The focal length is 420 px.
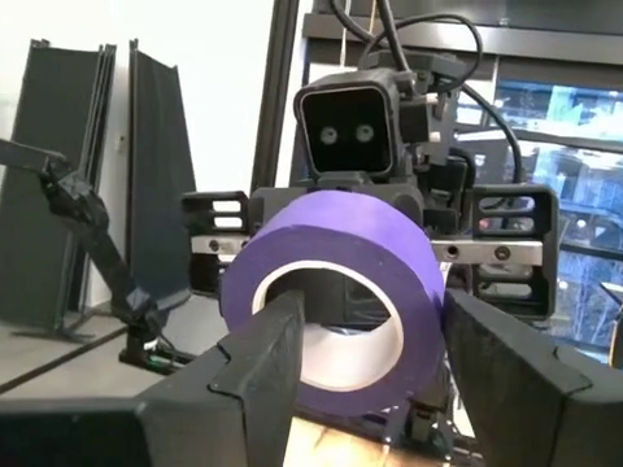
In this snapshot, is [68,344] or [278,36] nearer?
[278,36]

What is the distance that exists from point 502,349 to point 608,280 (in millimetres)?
4013

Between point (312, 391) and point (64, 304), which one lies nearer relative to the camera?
point (312, 391)

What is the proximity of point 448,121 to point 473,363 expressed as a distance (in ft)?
0.677

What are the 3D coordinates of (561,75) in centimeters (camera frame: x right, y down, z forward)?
(199.1, -125.8, 318.6)

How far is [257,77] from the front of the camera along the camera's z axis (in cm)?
354.0

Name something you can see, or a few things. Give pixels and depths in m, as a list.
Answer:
- roll (345, 260): 0.106 m

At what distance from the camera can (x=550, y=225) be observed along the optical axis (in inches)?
6.77

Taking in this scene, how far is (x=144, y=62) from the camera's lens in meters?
2.782

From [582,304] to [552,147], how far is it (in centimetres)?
133.9

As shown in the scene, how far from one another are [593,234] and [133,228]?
353.2 cm

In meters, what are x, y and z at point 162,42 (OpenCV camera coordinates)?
(-1.077, -1.394, 3.103)

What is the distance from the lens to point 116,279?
0.858m

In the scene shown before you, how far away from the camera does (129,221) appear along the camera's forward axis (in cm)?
280.8

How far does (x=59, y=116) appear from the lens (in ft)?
8.684

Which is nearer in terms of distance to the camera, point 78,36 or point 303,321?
point 303,321

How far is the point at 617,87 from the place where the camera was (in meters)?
3.078

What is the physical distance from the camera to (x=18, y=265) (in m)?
2.652
